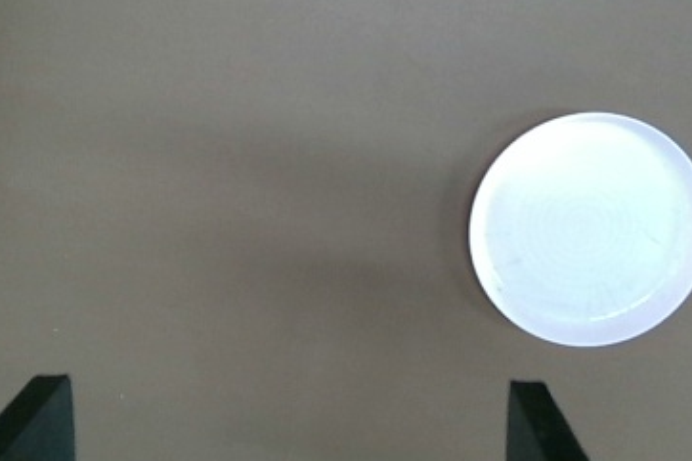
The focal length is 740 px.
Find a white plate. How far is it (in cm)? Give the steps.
Location: (591, 220)
Opposite edges: (590, 113), (590, 345)
Size in the image = 345 − 113 = 232 px
Physical size ≈ 18.6 cm
Depth = focal length × physical size ÷ size in the image = 740 × 18.6 ÷ 232 = 59.3 cm
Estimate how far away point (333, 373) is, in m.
0.61
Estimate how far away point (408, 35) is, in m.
0.57
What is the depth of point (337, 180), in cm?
59.2
